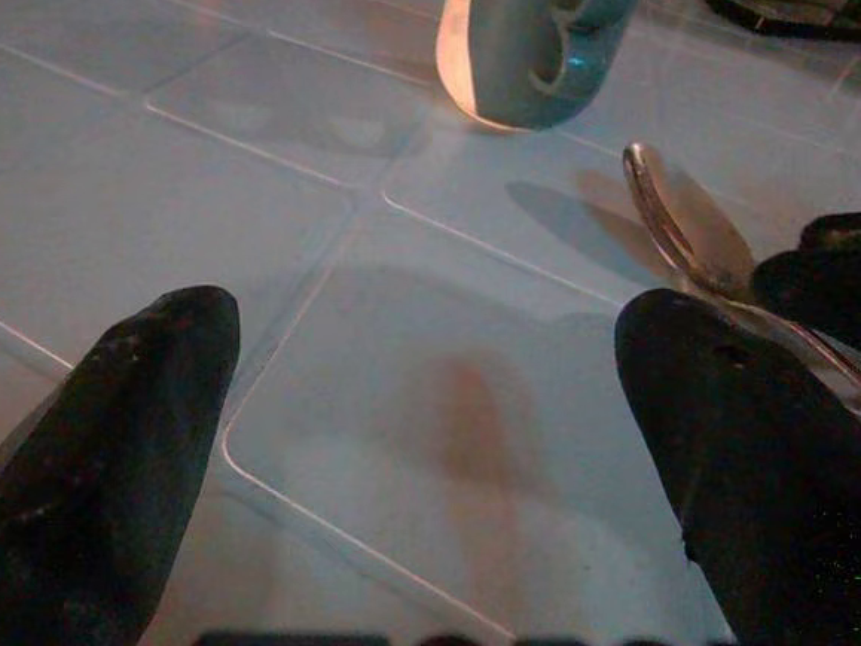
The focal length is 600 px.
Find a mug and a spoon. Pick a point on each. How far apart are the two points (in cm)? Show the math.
Mug: at (543, 23), depth ≈ 20.6 cm
Spoon: at (674, 222), depth ≈ 18.9 cm
Offset across the image ≈ 8.0 cm
Depth offset = 20.6 − 18.9 = 1.7 cm
Total distance = √(offset across the image² + depth offset²) = √(8.0² + 1.7²) = 8.2 cm
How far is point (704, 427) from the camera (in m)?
0.07
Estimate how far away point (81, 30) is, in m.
0.25
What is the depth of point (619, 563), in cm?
11.4
